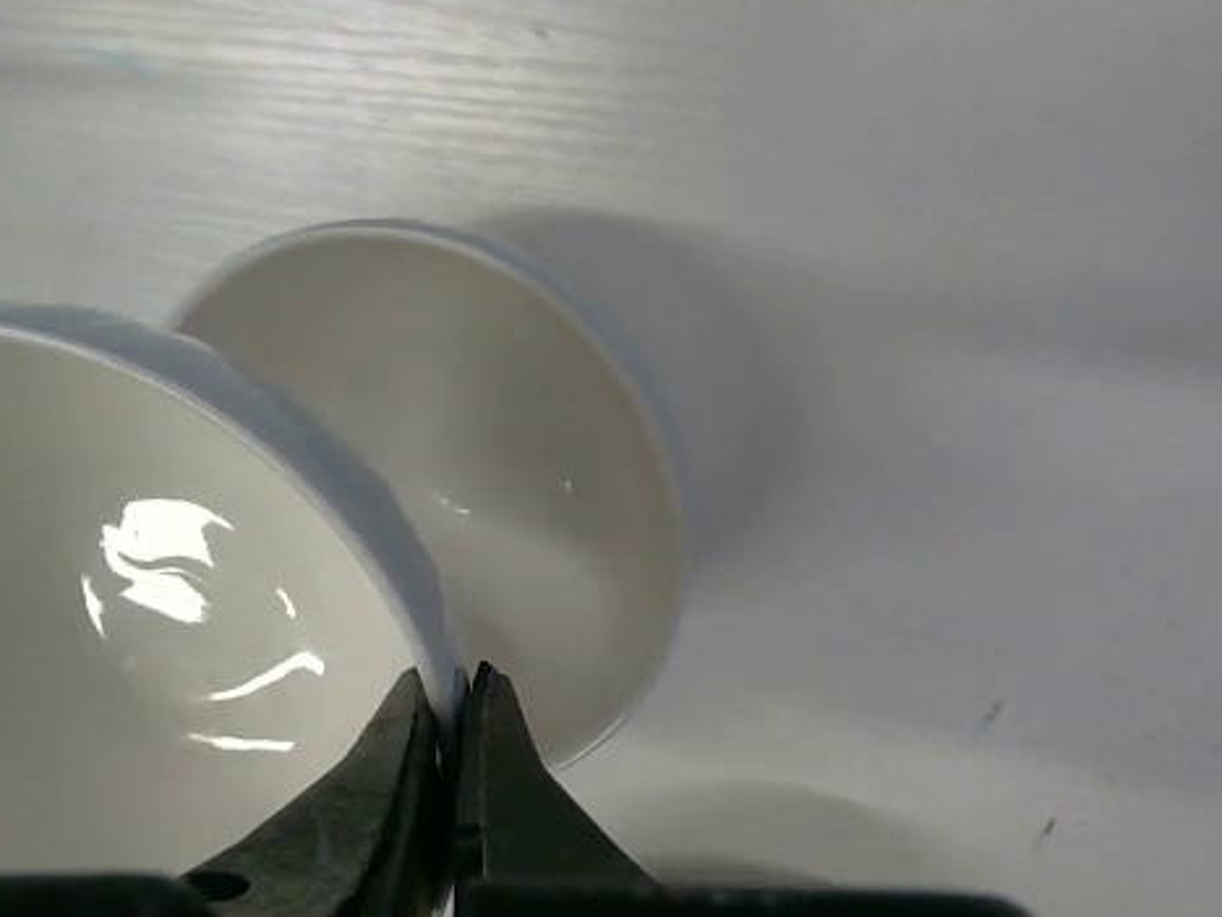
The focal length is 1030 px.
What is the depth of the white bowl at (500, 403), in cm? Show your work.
Actual size ≈ 12.8 cm
Edge pixels: (314, 231), (668, 647)
Size in the image = √((668 − 314)² + (647 − 231)²) = 546 px
Depth = focal length × actual size / size in the image = 1030 × 12.8 / 546 = 24.1 cm
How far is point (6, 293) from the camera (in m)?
0.268
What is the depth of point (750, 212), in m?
0.212
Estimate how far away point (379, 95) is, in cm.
22.2
